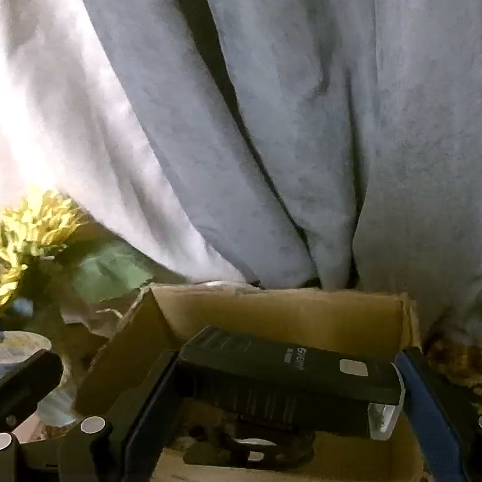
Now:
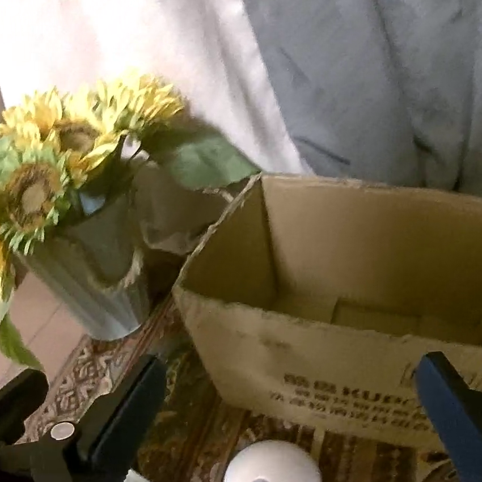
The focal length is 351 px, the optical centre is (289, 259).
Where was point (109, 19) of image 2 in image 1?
[13, 135]
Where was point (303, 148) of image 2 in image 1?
[207, 234]
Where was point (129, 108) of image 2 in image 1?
[27, 239]
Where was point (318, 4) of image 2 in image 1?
[169, 114]
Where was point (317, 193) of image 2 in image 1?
[200, 300]
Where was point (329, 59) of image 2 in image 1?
[192, 166]
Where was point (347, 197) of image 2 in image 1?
[226, 302]
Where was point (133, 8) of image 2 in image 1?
[26, 128]
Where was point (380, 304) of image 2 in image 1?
hidden
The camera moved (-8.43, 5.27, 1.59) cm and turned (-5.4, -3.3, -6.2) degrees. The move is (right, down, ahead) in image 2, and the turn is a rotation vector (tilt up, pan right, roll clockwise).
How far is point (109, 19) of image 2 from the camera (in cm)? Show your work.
In image 1: (13, 135)
Lens distortion: too large to triangulate
Estimated depth ~ 26.0 cm
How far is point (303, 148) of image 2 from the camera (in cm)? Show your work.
In image 1: (207, 234)
Lens distortion: too large to triangulate
Estimated depth ~ 39.9 cm
